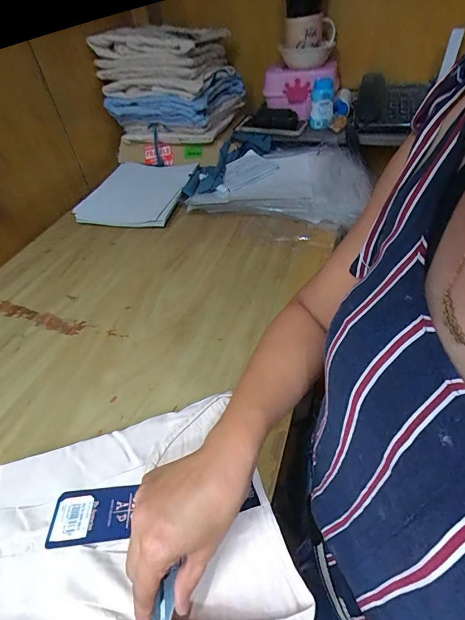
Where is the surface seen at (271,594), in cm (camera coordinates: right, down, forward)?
(3.0, 21.9, 27.0)

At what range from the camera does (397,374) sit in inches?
7.87

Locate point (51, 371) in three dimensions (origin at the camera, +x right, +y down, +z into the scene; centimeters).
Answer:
(-25.6, 8.6, 49.6)

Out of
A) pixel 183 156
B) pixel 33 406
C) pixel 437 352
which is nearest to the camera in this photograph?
pixel 437 352

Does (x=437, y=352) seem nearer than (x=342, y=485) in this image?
Yes

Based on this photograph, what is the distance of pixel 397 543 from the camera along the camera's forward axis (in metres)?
0.206

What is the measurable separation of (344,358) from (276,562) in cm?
18.4

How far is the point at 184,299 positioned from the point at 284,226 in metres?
0.256

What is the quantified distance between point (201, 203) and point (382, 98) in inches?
19.15

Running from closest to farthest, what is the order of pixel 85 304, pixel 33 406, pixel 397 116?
pixel 33 406
pixel 85 304
pixel 397 116

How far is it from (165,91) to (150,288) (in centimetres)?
50.1

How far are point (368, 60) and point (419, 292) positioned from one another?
996 mm

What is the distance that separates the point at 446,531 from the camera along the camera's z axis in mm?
164

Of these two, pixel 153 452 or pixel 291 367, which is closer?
pixel 291 367

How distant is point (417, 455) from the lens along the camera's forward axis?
18.4 centimetres

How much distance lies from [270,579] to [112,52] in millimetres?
1034

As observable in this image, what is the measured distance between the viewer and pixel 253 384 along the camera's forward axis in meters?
0.308

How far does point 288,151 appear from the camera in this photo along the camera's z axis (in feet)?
2.820

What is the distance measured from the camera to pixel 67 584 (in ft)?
0.918

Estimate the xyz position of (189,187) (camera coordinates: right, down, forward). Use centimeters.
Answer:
(-9.6, -27.1, 77.8)

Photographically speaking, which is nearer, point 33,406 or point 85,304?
point 33,406

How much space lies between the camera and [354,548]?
266mm

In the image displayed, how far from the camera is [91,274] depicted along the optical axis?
0.647m
